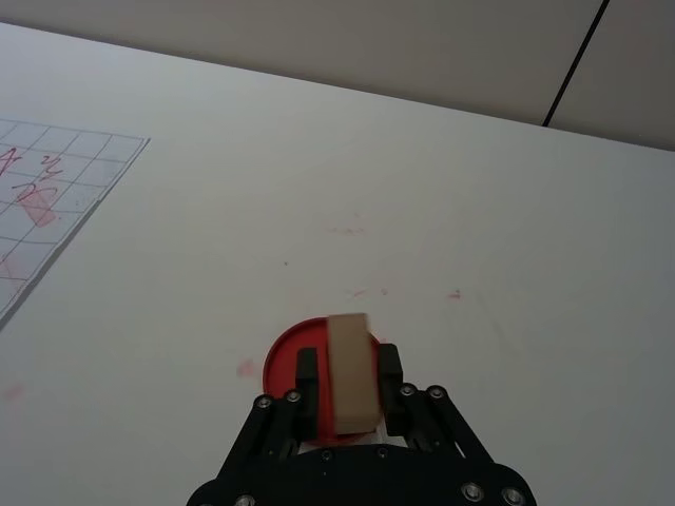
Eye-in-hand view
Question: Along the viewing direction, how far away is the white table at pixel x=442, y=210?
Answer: From the lens, the white table at pixel x=442, y=210 is about 0.299 m away.

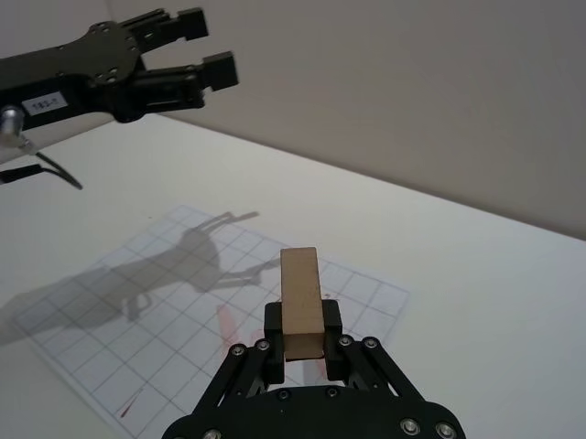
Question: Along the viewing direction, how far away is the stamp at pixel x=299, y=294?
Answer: From the lens, the stamp at pixel x=299, y=294 is about 0.166 m away.

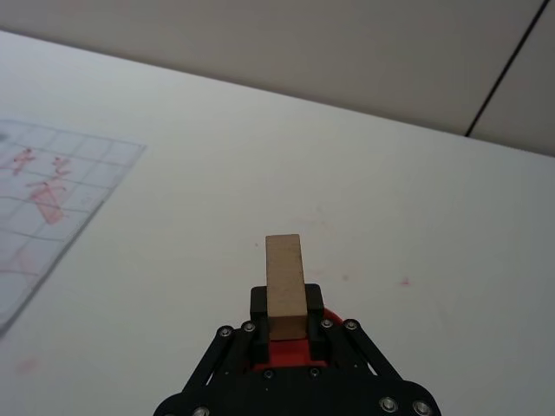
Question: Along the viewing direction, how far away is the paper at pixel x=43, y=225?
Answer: From the lens, the paper at pixel x=43, y=225 is about 0.247 m away.

